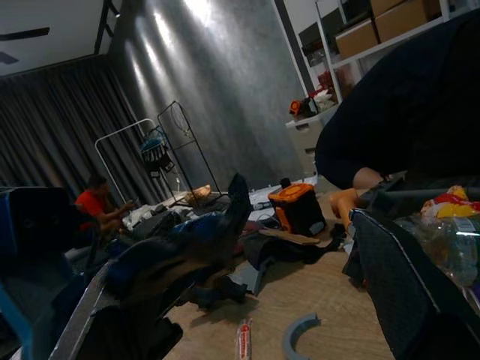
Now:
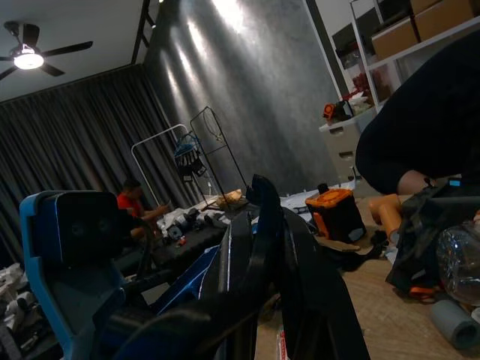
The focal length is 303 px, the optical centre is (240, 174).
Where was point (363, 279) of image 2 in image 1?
[322, 271]
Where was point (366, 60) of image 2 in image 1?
[330, 58]
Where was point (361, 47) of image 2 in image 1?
[326, 46]
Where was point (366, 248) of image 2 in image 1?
[325, 241]
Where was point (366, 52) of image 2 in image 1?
[330, 51]
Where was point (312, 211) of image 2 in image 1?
[275, 206]
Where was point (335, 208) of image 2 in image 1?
[296, 203]
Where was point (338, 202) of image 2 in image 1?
[299, 196]
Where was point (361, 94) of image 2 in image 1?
[325, 91]
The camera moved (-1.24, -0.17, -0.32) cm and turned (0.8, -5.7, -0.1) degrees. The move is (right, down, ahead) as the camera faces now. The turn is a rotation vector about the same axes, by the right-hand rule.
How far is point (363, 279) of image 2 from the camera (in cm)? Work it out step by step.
Match in image 1: (322, 271)
Lens distortion: small
Corrected for the turn = (322, 271) rotated by (-0.8, 5.7, 0.1) degrees = (356, 279)
Parallax in x = 356 - 363 = -7 px, too small to triangulate
Depth by eye: about 42.7 cm
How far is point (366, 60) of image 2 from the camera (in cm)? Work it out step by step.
Match in image 1: (330, 58)
Lens distortion: small
Corrected for the turn = (330, 58) rotated by (-0.8, 5.7, 0.1) degrees = (364, 59)
Parallax in x = 364 - 366 = -2 px, too small to triangulate
Depth by eye: about 149.6 cm
